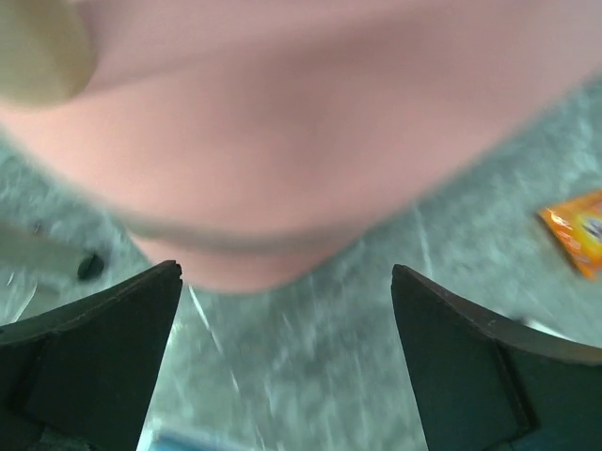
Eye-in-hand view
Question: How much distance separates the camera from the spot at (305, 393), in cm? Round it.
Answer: I'd estimate 27cm.

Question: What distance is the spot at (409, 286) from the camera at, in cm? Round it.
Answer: The depth is 13cm.

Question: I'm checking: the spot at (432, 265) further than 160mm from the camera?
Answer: yes

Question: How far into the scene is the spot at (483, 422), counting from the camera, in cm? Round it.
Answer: I'd estimate 7cm.

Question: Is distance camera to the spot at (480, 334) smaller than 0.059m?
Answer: no

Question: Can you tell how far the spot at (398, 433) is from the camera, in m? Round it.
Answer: About 0.28m from the camera.

